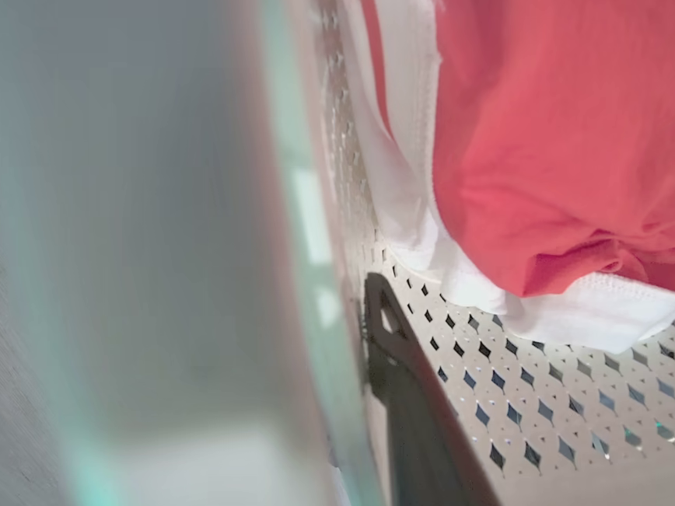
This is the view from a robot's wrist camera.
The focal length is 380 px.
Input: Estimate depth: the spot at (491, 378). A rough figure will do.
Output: 17 cm
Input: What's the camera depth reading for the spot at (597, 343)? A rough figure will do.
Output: 17 cm
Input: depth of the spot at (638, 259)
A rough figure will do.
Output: 15 cm
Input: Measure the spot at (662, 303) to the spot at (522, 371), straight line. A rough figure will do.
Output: 7 cm
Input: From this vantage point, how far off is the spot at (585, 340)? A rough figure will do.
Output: 17 cm
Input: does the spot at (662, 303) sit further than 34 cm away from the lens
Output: no
